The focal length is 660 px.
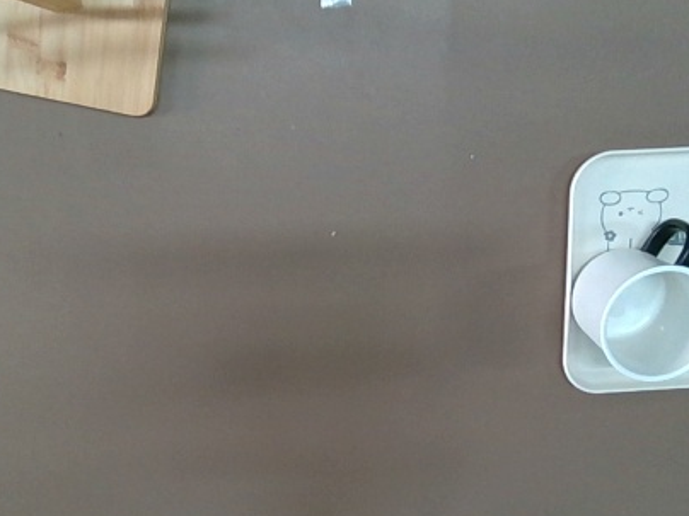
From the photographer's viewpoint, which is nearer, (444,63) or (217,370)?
(444,63)

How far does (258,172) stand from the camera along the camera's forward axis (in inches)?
22.02

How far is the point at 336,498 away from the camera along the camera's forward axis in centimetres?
63.0

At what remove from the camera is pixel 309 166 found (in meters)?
0.559

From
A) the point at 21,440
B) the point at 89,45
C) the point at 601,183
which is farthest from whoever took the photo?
the point at 21,440

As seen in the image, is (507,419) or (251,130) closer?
(251,130)

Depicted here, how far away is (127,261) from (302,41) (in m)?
0.237

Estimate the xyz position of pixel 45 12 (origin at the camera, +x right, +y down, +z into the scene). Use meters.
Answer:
(-0.233, -0.191, 0.523)

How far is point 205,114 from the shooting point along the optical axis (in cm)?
54.9

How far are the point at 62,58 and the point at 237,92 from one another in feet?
0.459

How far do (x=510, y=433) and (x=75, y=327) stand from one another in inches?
16.26

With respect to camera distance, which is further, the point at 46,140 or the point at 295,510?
the point at 295,510

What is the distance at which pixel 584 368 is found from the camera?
1.964ft

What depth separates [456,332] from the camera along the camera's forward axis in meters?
0.594

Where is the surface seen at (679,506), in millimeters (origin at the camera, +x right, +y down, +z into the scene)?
(334, 248, 640)

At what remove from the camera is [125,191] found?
22.07 inches

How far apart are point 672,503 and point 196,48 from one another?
614 millimetres

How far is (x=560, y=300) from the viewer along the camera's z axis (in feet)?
1.935

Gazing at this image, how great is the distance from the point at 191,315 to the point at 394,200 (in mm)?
206

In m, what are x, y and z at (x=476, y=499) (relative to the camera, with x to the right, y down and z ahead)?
(0.130, 0.238, 0.634)

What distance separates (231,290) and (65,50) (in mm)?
233

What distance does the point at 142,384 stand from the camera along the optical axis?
0.599 metres

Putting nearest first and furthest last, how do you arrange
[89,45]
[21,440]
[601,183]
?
[89,45] < [601,183] < [21,440]
